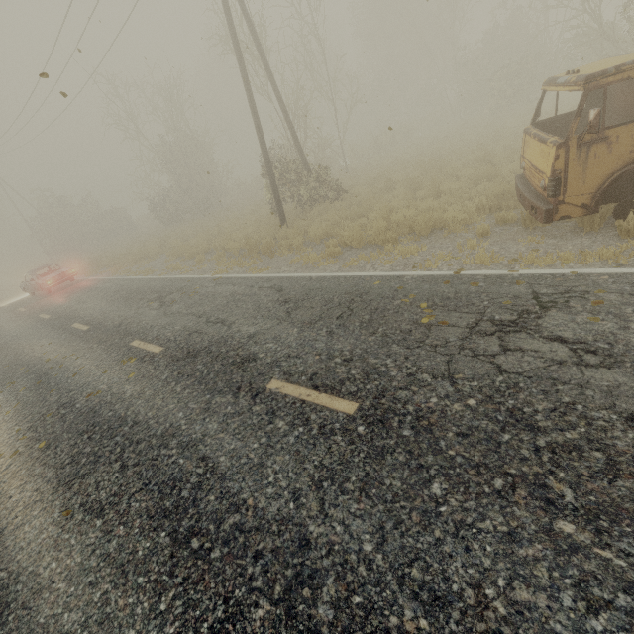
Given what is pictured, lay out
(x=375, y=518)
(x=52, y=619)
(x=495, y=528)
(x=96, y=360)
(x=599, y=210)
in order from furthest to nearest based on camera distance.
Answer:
(x=96, y=360) > (x=599, y=210) > (x=52, y=619) > (x=375, y=518) > (x=495, y=528)

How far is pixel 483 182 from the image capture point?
31.2 ft

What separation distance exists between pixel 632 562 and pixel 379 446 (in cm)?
185

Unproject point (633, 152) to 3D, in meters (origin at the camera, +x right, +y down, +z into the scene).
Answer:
(5.12, -2.67, 5.13)

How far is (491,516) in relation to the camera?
8.02ft

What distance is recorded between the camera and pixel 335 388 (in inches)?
164

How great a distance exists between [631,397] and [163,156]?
3018 centimetres

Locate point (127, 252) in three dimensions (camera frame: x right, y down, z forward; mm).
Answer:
(-12380, -4234, 20688)

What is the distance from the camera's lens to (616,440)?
2611 mm

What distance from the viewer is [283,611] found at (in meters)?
2.38

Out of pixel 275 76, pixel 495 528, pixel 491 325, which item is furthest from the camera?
pixel 275 76

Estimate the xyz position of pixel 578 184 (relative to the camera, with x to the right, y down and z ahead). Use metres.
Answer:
(4.60, -2.33, 5.59)

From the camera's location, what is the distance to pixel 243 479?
11.3ft

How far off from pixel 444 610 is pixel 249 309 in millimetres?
6143

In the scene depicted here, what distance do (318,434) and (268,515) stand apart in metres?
0.95

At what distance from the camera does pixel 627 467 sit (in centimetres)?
243

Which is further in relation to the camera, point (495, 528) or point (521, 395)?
point (521, 395)

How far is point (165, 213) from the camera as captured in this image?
91.7 feet

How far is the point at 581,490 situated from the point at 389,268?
5.47 m

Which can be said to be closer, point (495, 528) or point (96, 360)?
point (495, 528)

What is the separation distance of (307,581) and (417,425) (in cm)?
168
